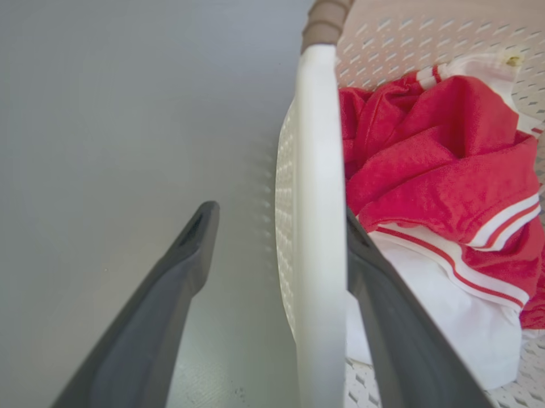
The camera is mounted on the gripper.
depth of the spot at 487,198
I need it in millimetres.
Approximately 139 millimetres
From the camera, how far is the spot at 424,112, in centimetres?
Approximately 16.0 centimetres
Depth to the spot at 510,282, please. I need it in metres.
Approximately 0.152 metres
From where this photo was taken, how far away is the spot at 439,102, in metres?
Approximately 0.157 metres
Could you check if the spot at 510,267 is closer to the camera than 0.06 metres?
No
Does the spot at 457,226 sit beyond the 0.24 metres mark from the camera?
No
